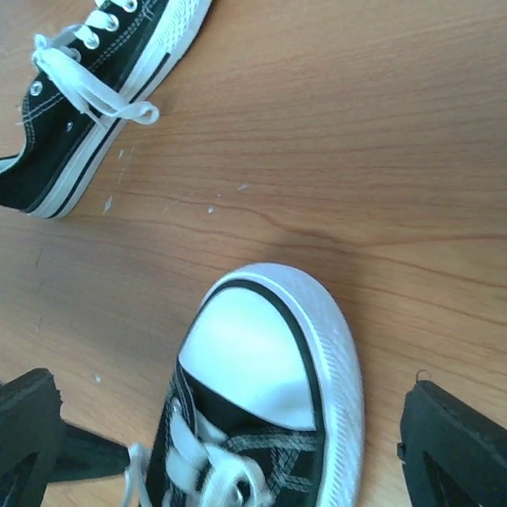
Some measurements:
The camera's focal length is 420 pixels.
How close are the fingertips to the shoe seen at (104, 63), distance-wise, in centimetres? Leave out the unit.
25.1
